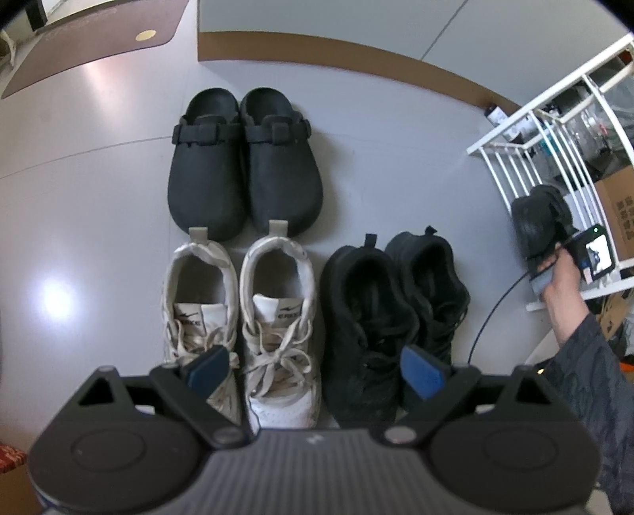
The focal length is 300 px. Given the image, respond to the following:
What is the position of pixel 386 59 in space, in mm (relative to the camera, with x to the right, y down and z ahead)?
(165, -518, 528)

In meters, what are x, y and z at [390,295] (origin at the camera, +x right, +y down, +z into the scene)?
(0.100, 0.018, 0.391)

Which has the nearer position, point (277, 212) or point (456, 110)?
point (277, 212)

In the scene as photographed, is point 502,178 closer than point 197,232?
No

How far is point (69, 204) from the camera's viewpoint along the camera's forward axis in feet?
1.188

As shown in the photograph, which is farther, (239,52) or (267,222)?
(239,52)

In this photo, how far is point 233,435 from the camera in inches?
2.46

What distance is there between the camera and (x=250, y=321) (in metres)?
0.304

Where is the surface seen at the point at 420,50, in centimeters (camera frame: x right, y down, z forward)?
(23.8, -52.8, 48.8)

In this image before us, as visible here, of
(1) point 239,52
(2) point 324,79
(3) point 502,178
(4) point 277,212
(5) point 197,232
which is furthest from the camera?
(3) point 502,178

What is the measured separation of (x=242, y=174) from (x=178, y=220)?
0.369 feet

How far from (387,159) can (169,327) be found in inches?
19.18

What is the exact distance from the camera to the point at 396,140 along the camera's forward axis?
556 mm

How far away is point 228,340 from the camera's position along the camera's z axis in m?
0.294

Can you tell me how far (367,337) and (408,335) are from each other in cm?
5.2

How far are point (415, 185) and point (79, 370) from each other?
682mm

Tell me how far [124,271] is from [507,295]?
0.748m

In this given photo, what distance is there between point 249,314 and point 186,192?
0.201 metres

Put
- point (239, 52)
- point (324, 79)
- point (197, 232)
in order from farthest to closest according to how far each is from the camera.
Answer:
point (324, 79), point (239, 52), point (197, 232)

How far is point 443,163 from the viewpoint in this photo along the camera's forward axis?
582mm

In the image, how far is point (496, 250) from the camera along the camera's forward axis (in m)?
0.578

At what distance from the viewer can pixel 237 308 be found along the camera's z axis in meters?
0.320

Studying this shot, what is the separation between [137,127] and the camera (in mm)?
416
